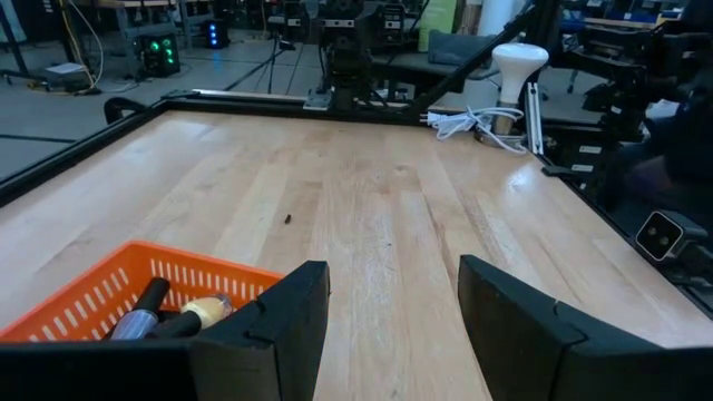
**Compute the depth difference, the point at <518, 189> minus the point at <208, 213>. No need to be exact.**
Something like 107 mm.

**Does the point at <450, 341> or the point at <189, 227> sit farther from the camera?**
It would be the point at <189, 227>.

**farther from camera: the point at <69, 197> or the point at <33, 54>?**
The more distant is the point at <33, 54>.

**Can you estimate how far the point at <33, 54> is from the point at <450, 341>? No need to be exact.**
Around 5522 mm, point to point.

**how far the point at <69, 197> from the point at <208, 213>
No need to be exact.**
I'd say 174 mm.

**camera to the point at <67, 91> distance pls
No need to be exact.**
Depth: 3573 mm.

